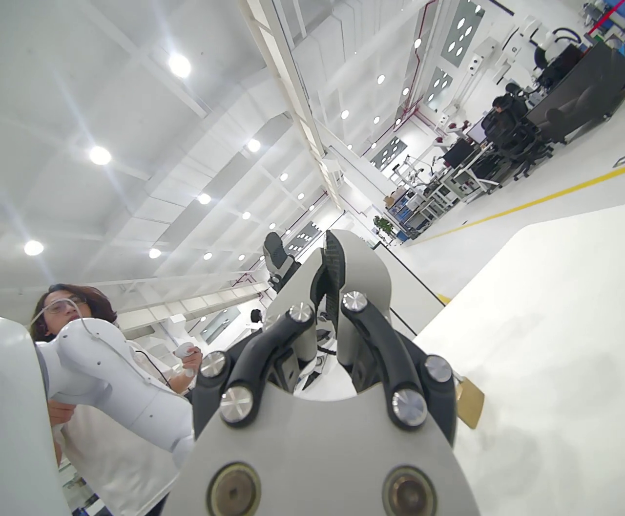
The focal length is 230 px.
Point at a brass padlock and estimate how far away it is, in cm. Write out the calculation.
Pixel: (471, 401)
Edge pixels: (468, 378), (472, 429)
Span in the image = sqrt((472 - 468)^2 + (429 - 378)^2) = 51 px
Actual span ≈ 5.4 cm
Depth = focal length * actual span / span in the image = 230 * 5.4 / 51 = 24.4 cm
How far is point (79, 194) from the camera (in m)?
2.651
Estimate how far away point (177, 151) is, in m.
3.097
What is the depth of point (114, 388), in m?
0.404
